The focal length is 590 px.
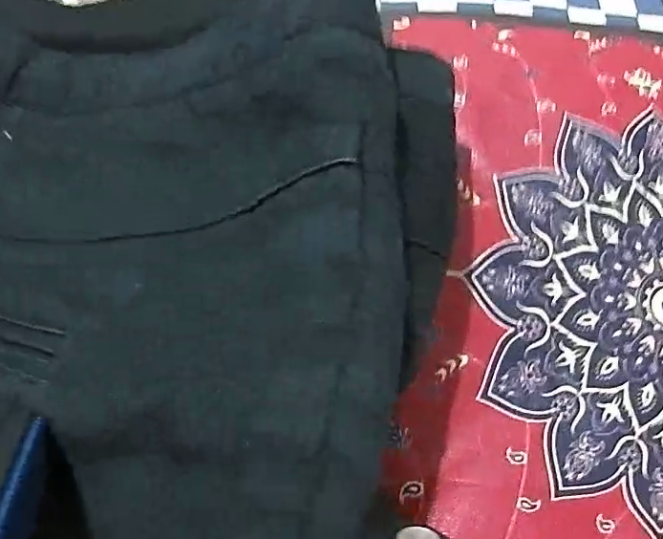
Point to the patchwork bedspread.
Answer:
(653, 303)

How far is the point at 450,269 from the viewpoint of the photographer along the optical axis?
0.515 feet

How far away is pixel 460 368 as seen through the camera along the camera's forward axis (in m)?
0.145

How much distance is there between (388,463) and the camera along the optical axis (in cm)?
13.6

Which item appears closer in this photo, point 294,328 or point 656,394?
point 294,328

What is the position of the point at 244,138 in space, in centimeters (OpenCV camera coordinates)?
(-2.0, -3.1, 13.6)

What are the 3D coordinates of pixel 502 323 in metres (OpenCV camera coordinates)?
(0.045, 0.013, 0.149)

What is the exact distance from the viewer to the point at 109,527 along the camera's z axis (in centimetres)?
10.1

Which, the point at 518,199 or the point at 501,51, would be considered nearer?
the point at 518,199

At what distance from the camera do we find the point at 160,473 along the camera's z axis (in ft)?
0.338

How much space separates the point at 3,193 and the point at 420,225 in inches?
4.33

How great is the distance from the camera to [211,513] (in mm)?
98

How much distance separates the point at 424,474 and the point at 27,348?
100mm

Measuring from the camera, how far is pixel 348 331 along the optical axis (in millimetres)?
106

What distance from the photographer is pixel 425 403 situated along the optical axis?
0.465 ft

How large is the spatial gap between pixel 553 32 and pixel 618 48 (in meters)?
0.025

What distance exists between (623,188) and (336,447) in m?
0.122
